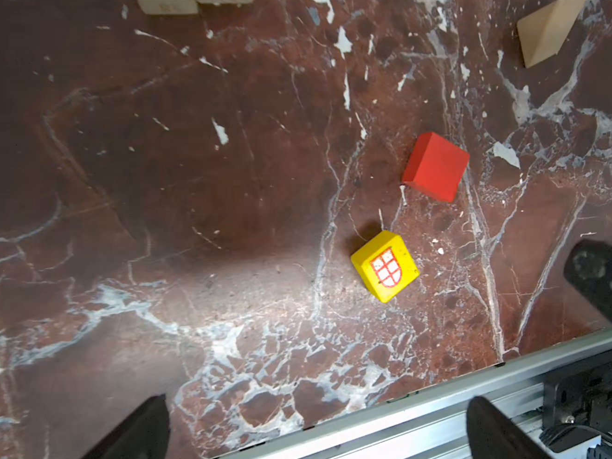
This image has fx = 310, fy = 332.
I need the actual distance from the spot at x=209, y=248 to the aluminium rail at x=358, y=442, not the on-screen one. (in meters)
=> About 0.167 m.
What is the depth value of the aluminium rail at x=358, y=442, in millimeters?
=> About 219 mm.
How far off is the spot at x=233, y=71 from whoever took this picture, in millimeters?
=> About 167 mm.
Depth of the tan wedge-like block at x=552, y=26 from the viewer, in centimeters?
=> About 18.8 cm.
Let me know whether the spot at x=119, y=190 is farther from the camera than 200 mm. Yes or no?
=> No.
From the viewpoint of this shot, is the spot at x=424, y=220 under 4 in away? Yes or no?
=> No.
